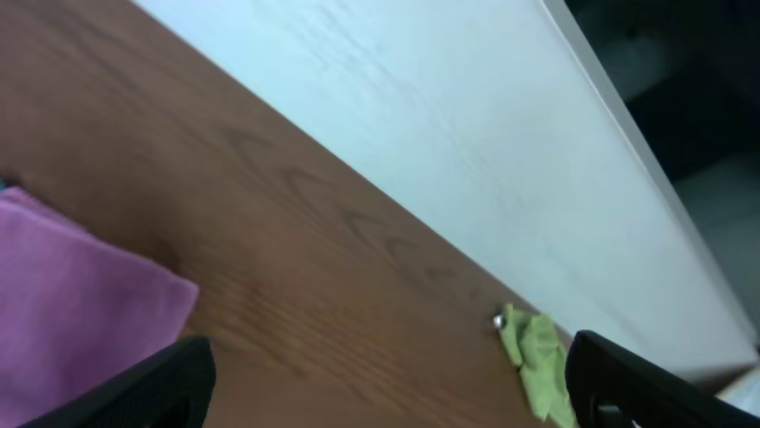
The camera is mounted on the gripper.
the purple cloth near <96, 307> left-right offset relative to the gripper - Left 17.1 centimetres.
forward reach from the fingertips to the purple cloth near <96, 307> - 11.0 centimetres.
